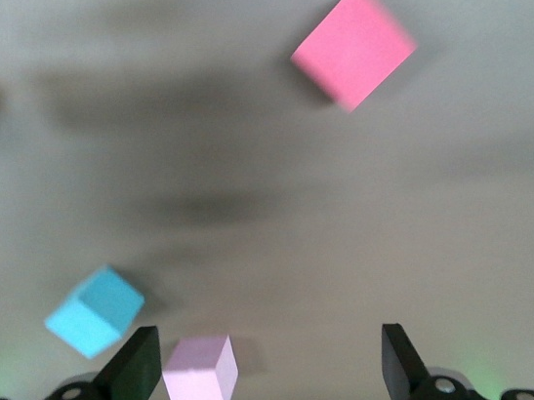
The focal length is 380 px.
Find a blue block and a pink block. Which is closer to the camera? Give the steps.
Blue block: at (98, 310), depth ≈ 38.1 cm
Pink block: at (358, 44), depth ≈ 25.7 cm
Compare the depths: 25.7 < 38.1
Closer to the camera: pink block
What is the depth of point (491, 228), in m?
0.376
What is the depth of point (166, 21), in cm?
31.2
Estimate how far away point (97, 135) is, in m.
0.360
